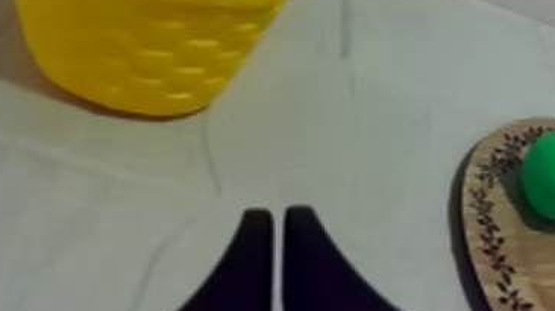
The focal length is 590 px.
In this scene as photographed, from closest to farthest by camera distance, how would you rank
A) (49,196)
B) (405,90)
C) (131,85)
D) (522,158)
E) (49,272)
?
(49,272) < (49,196) < (131,85) < (522,158) < (405,90)

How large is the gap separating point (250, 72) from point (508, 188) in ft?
0.728

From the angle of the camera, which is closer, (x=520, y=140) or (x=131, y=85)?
(x=131, y=85)

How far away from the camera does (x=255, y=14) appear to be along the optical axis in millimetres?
336

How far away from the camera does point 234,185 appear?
0.374 meters

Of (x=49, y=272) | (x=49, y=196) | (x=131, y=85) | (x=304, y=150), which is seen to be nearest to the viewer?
(x=49, y=272)

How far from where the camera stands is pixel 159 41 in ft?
1.094

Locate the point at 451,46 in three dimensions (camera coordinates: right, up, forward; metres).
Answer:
(0.179, 0.111, 0.578)

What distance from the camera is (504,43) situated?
61.8cm

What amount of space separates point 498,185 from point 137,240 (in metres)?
0.268

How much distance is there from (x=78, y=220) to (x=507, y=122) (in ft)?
1.248

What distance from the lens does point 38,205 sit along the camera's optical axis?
320mm

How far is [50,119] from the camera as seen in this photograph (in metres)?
0.368

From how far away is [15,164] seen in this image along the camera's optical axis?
335 millimetres

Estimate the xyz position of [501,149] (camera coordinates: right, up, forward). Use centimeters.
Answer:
(18.3, 0.4, 45.6)

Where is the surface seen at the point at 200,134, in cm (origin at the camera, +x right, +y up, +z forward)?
(-5.2, 1.4, 39.7)

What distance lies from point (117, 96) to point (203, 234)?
106 mm

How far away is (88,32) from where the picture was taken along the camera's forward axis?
33.0cm

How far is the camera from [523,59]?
604mm

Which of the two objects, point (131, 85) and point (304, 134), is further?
point (304, 134)

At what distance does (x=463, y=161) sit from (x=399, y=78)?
0.101m

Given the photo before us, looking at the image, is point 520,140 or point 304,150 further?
point 520,140

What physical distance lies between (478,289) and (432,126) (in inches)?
6.16
